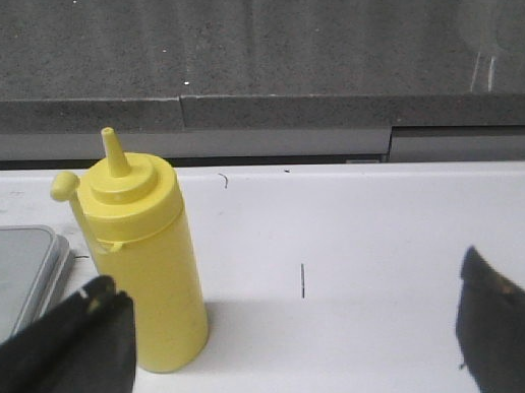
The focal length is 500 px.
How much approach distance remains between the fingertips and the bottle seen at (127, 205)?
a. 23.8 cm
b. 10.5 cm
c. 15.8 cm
c.
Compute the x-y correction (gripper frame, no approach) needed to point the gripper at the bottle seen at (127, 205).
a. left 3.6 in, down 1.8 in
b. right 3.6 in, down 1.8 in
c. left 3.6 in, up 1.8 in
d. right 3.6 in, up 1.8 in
a.
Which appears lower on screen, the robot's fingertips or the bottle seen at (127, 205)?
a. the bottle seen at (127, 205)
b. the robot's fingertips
b.
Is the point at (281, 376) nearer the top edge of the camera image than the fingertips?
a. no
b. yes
a.
